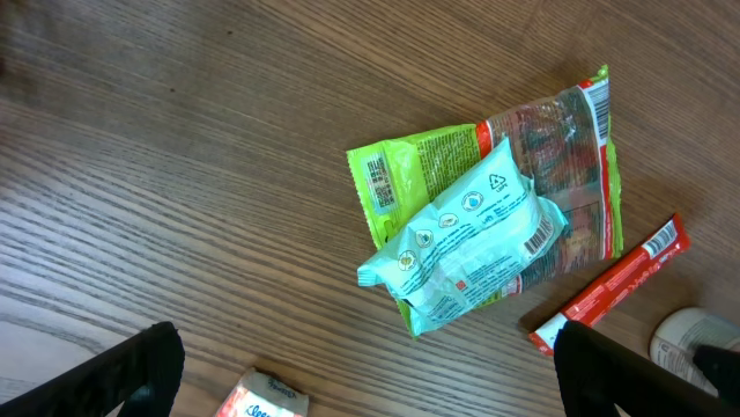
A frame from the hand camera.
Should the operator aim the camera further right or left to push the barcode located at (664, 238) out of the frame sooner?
Left
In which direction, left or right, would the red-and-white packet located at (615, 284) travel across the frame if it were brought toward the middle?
Left
